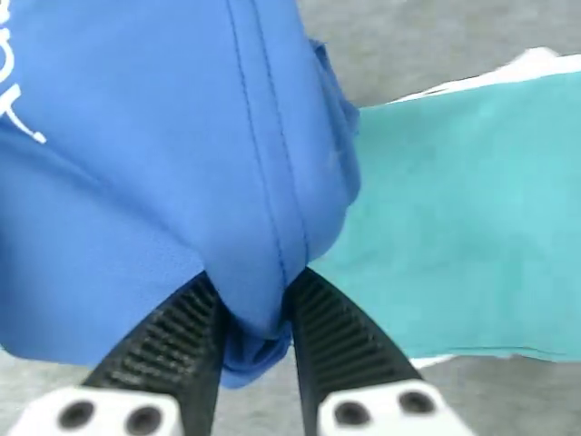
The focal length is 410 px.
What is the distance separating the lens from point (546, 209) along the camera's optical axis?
208 mm

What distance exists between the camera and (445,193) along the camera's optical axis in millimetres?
215

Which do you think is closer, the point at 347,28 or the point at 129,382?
the point at 129,382

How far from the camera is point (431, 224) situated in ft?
0.707

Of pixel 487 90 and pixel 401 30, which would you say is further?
pixel 401 30

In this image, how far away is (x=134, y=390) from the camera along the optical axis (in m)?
0.080

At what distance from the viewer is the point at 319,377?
8.7 centimetres

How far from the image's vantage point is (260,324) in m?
0.121

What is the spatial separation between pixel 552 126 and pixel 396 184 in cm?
7.8

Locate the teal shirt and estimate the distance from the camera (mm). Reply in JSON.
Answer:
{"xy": [462, 218], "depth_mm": 214}

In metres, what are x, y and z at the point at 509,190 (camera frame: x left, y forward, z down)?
(-0.114, 0.210, -0.012)

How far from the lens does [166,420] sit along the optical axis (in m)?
0.071

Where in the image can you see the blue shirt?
(163, 145)

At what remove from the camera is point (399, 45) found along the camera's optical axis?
24.2cm

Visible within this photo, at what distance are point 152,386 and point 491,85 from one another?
8.31 inches

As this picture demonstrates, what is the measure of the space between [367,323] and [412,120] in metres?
0.145

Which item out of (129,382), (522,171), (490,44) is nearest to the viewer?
(129,382)

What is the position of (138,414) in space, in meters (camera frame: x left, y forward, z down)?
(0.026, 0.073, 0.035)
